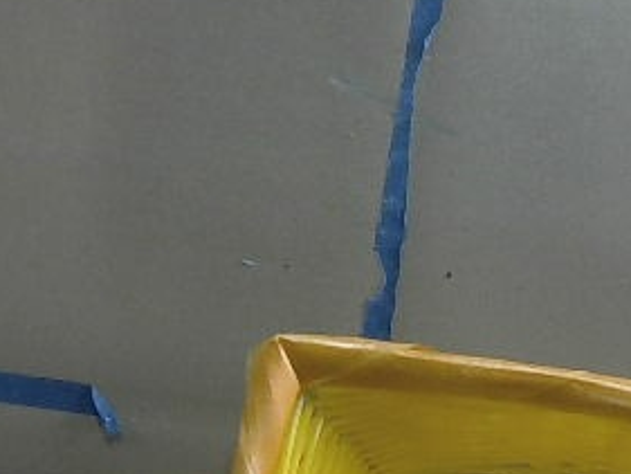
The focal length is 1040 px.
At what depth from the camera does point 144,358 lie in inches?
14.07

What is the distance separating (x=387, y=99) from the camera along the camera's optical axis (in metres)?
0.363

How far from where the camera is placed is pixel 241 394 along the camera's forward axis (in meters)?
0.352

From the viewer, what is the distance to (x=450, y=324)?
34.9 cm

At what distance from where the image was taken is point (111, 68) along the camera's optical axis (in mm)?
373

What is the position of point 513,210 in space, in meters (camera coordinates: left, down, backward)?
(-0.068, -0.009, -0.353)

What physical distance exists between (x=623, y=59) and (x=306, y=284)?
0.136 m

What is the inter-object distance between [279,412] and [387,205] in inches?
4.04

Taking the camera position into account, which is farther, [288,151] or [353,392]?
[288,151]

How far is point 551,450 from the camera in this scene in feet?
1.016

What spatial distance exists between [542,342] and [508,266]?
0.028 m

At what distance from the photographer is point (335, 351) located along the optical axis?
0.281m

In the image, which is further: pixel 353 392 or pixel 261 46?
pixel 261 46

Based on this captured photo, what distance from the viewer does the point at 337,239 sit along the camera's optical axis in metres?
0.357

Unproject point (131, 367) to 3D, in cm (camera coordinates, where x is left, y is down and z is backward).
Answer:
(6.1, 4.3, -35.7)

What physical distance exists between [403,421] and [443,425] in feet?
0.039

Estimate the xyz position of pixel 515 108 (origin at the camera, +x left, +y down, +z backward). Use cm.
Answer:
(-7.0, -4.5, -35.8)

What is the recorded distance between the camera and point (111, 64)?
0.373 meters

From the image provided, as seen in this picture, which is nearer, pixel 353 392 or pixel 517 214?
pixel 353 392

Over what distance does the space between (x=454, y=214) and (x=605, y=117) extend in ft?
0.208

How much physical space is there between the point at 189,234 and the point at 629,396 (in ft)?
0.530
